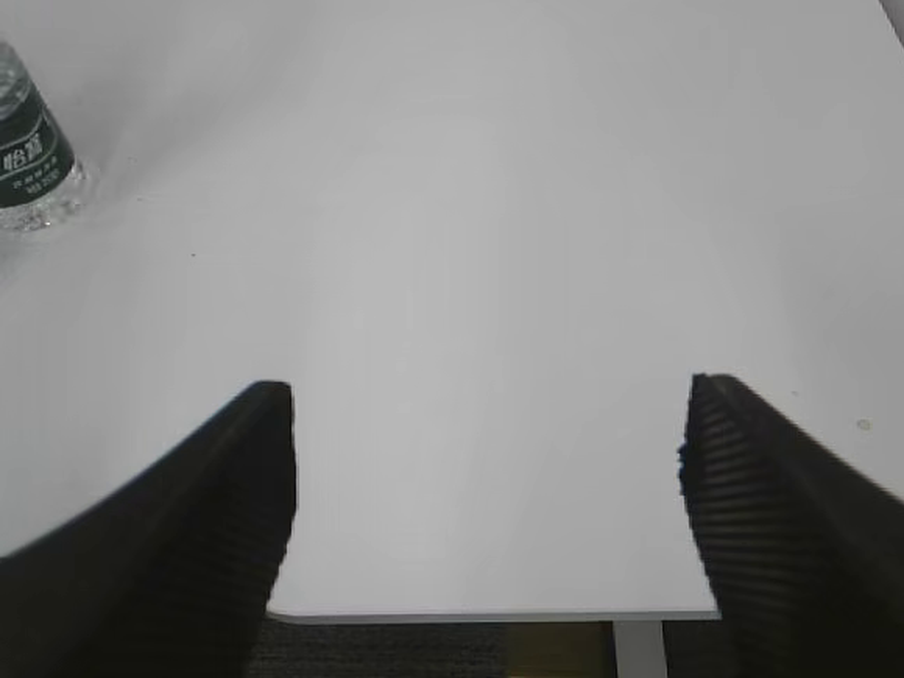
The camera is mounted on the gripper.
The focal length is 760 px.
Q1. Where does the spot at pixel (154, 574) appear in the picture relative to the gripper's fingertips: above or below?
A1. below

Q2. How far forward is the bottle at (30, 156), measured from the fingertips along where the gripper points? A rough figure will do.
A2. about 30 cm

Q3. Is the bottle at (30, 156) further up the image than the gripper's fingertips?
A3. yes

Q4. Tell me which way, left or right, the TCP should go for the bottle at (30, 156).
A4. left

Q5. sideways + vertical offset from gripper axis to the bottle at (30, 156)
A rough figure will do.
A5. left by 24 cm, down by 4 cm

